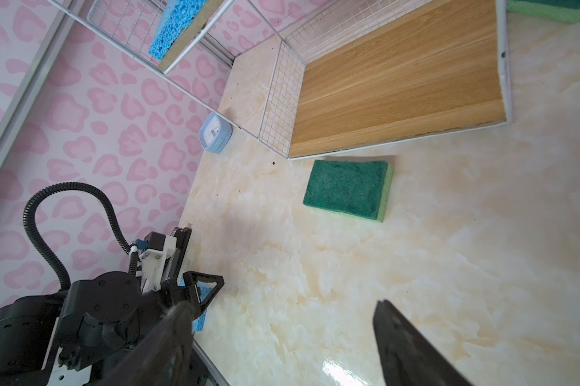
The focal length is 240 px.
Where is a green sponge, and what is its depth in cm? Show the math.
Pixel: (348, 188)
Edge pixels: (310, 175), (388, 193)
Apparent size = sqrt((388 - 310)^2 + (193 - 175)^2) = 80 px
Real size ≈ 11.6 cm
Depth = focal length * real size / apparent size = 240 * 11.6 / 80 = 34.8 cm
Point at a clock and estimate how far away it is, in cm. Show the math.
Pixel: (216, 129)
Edge pixels: (204, 149), (223, 119)
Apparent size = sqrt((223 - 204)^2 + (149 - 119)^2) = 36 px
Real size ≈ 9.7 cm
Depth = focal length * real size / apparent size = 240 * 9.7 / 36 = 64.7 cm
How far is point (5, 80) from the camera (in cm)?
51.4
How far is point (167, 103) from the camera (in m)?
0.74
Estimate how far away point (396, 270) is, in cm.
26.5
